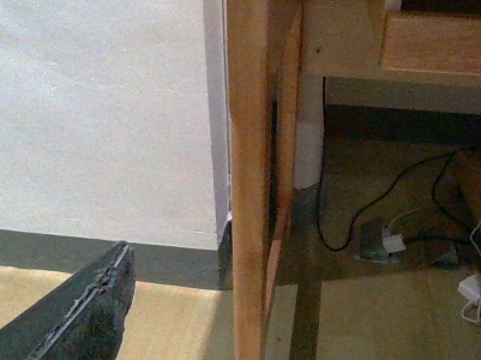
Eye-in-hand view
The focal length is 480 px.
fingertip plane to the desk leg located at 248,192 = 36 centimetres
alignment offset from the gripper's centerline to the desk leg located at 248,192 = 4 centimetres to the left, 22 centimetres down
